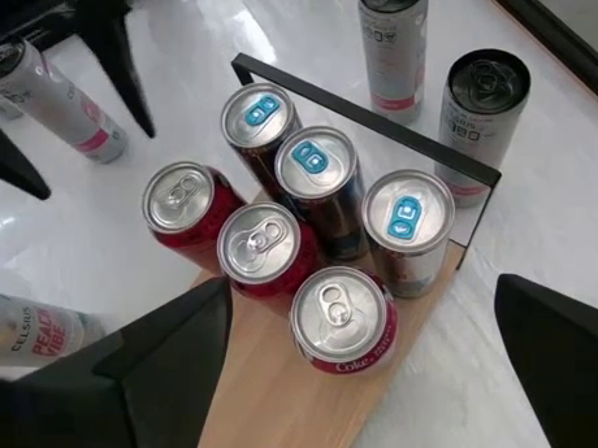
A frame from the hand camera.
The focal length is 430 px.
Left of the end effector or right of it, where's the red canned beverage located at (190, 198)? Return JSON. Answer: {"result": "left"}
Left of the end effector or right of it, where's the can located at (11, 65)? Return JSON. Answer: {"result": "left"}
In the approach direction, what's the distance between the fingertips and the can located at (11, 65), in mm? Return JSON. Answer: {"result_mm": 322}
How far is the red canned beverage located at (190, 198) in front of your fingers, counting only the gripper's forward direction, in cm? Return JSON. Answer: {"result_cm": 17.9}
